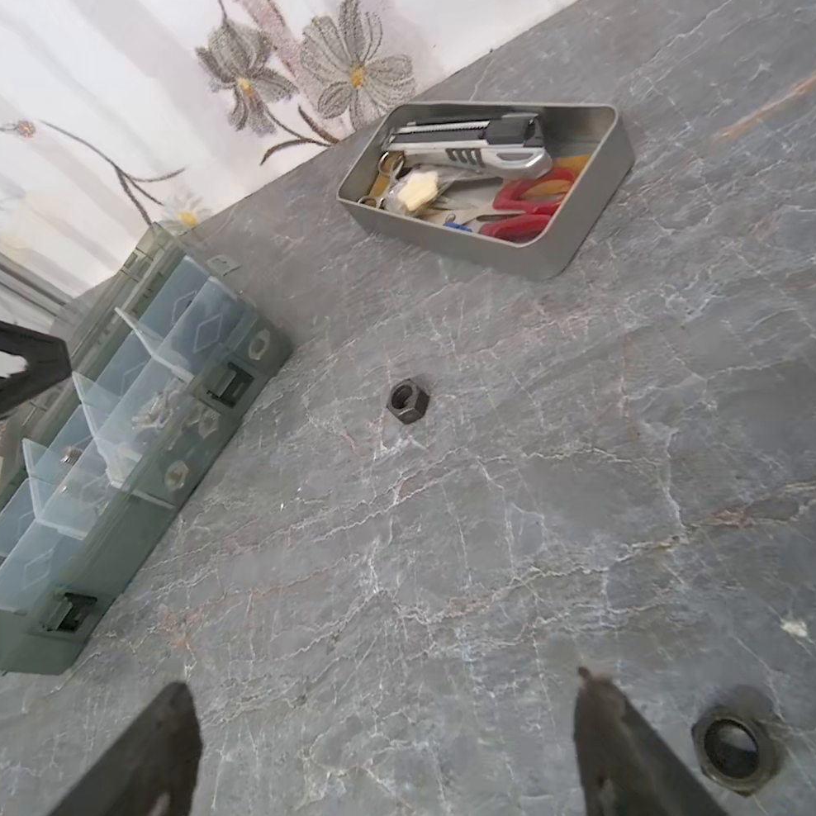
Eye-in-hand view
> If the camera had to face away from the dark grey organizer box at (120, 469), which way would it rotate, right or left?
right
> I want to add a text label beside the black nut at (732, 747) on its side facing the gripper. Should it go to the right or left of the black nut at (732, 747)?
left
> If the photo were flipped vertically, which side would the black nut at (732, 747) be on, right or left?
right
